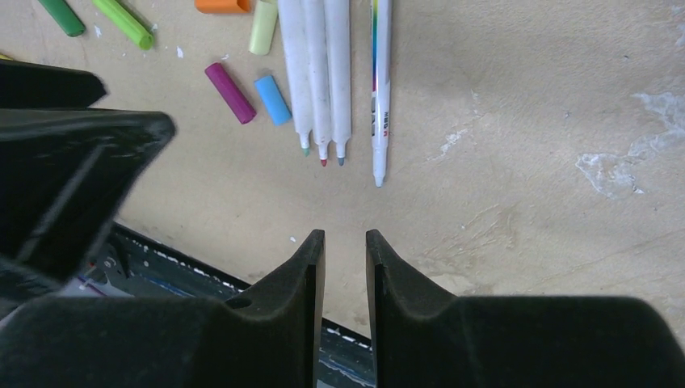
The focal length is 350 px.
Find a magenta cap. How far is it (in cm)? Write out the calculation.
Pixel: (234, 97)
Edges: (211, 64), (250, 120)
Apparent span = sqrt((250 - 211)**2 + (120 - 64)**2) = 68 px
True span ~ 4.2 cm
Distance from the camera = focal length * true span / apparent span = 350 * 4.2 / 68 = 21.6 cm
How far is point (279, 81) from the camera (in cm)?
21.8
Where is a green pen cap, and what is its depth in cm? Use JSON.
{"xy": [132, 23], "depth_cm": 22.2}
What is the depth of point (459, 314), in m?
0.038
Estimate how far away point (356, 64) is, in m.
0.195
